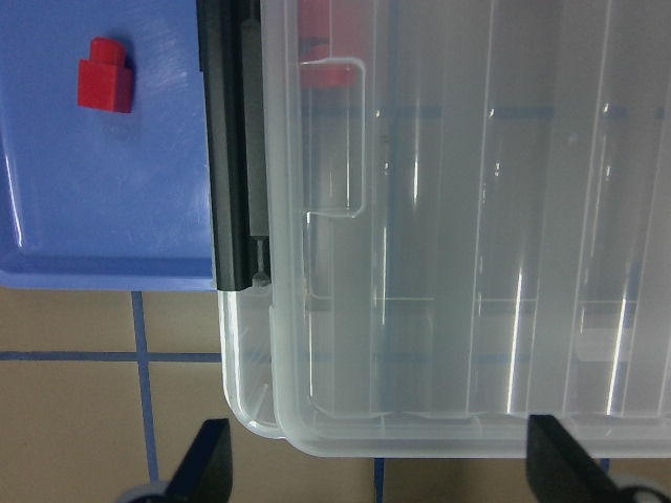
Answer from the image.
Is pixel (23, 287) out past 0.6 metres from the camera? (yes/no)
no
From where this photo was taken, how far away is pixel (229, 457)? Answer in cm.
around 13.8 centimetres
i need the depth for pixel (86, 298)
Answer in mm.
around 483 millimetres
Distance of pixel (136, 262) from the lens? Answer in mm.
around 470 millimetres
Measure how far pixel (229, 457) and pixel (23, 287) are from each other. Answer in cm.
around 40.8 centimetres
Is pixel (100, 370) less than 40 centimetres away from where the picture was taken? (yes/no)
no
